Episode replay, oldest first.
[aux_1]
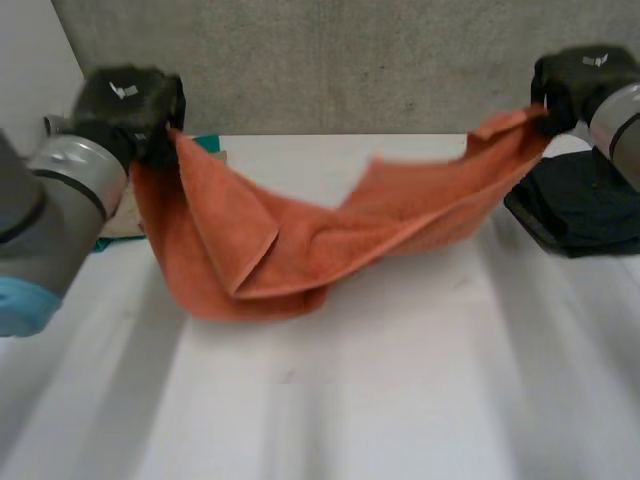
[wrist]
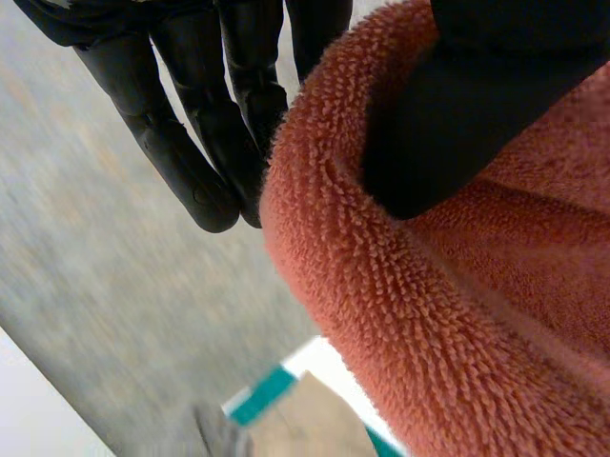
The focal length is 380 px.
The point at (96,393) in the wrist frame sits 59.4 cm from the camera.
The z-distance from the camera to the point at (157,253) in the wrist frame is 60.3 cm.
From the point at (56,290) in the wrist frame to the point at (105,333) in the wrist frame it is 9.9 cm.
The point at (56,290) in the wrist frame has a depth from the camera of 57.3 cm.
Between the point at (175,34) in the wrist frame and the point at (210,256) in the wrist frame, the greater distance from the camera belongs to the point at (210,256) in the wrist frame.
